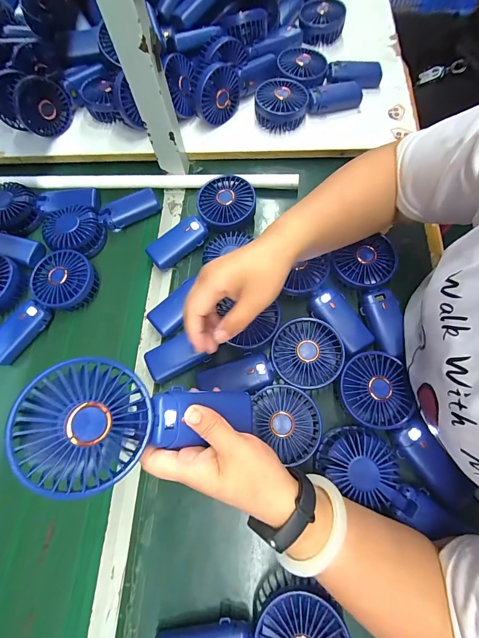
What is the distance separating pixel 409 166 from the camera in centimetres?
32.8

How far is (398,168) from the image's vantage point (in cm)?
34.5

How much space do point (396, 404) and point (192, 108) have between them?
0.54m

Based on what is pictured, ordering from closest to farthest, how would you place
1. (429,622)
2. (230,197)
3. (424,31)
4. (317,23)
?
(429,622)
(230,197)
(317,23)
(424,31)

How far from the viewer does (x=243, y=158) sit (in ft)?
1.79

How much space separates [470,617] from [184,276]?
447 mm

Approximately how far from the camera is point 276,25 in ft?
1.96

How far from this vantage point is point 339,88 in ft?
1.75

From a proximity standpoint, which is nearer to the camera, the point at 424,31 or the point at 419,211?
the point at 419,211

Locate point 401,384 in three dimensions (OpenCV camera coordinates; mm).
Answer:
(190, 76, 376)

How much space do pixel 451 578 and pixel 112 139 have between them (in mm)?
721

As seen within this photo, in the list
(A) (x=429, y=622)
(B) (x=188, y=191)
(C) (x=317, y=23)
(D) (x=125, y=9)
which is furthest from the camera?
(C) (x=317, y=23)

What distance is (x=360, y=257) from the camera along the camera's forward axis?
1.414 feet

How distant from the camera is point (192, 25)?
533 millimetres

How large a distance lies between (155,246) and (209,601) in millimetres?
432

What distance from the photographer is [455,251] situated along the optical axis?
27.8 centimetres

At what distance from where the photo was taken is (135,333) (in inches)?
22.87

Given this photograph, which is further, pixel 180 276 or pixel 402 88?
pixel 402 88

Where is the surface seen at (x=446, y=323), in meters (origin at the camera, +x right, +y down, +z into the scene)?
(0.177, 0.003, 0.271)

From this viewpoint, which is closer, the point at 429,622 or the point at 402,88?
the point at 429,622

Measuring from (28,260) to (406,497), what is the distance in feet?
1.96

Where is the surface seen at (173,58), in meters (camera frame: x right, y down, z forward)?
(-0.102, -0.403, 0.482)

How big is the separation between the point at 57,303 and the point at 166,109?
0.30 meters
